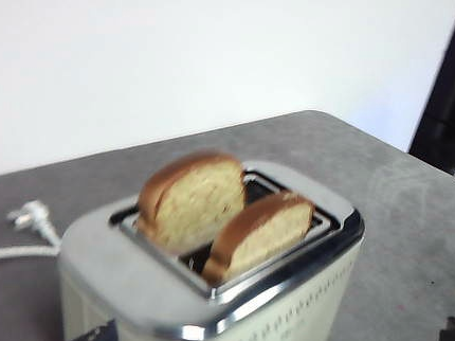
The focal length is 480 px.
Q: Point to the taller bread slice.
A: <192, 202>
